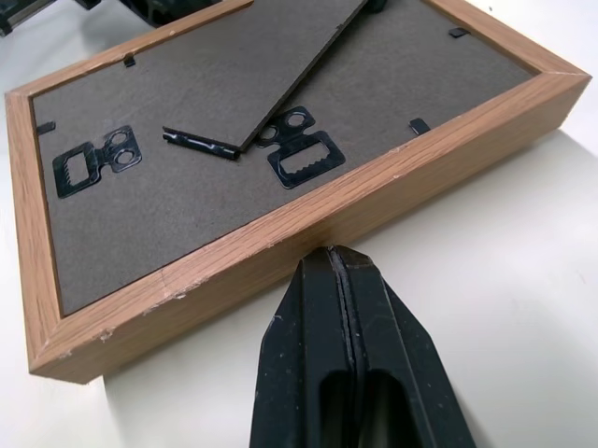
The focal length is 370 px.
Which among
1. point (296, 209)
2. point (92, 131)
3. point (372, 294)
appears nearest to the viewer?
point (372, 294)

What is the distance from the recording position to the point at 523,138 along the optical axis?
11.1 centimetres

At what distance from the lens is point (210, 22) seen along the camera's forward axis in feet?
0.49

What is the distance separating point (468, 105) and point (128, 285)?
0.10 metres

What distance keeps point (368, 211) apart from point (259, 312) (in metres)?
0.04

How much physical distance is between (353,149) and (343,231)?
2.3 cm

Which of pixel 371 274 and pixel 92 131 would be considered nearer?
pixel 371 274

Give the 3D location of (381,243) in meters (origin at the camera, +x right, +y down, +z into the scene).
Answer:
(0.026, 0.006, 0.110)

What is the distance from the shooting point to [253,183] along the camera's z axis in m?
0.10

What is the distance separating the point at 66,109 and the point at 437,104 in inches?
5.01

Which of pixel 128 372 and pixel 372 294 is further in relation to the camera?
pixel 128 372

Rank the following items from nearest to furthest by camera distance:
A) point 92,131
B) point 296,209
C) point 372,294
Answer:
point 372,294 → point 296,209 → point 92,131

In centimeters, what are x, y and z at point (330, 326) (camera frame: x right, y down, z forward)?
(0.6, 1.8, 6.4)

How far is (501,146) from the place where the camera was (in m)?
0.11

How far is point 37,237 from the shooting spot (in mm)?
100

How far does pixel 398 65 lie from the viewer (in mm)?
120

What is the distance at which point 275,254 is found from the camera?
91 mm

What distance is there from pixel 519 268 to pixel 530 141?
0.04 m

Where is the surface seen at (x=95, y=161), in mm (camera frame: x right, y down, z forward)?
(-62, -20, 115)

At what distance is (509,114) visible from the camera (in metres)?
0.10

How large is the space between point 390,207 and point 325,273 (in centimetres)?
3.4

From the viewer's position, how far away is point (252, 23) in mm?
141

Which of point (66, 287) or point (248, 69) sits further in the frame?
point (248, 69)
